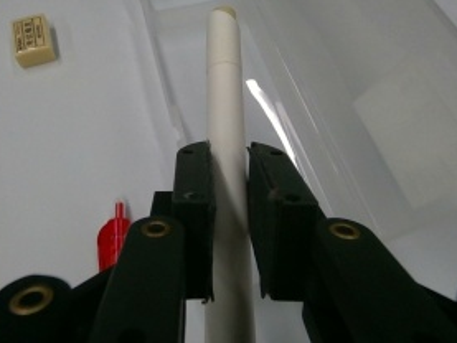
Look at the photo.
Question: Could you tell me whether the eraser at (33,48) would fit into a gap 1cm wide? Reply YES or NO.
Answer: NO

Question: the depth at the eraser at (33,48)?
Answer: 22.4cm

